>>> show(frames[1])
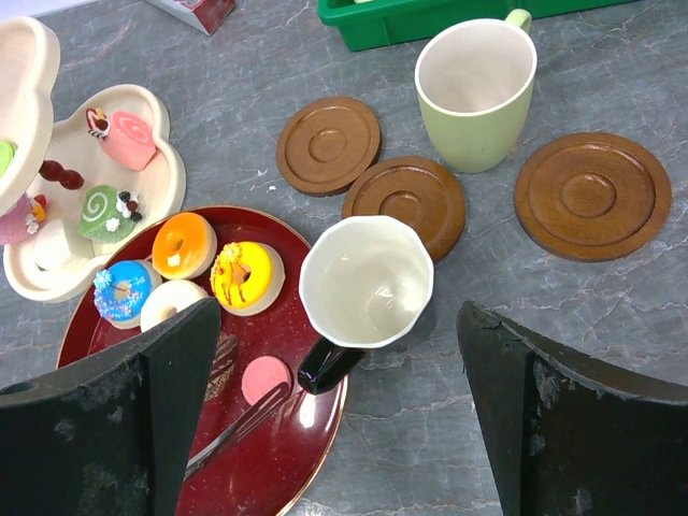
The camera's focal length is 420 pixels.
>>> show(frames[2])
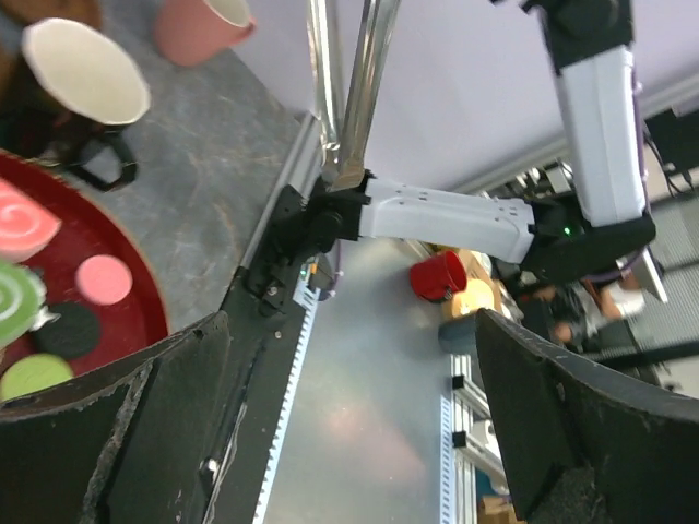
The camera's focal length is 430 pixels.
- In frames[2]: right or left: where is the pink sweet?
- left
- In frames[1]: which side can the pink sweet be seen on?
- left
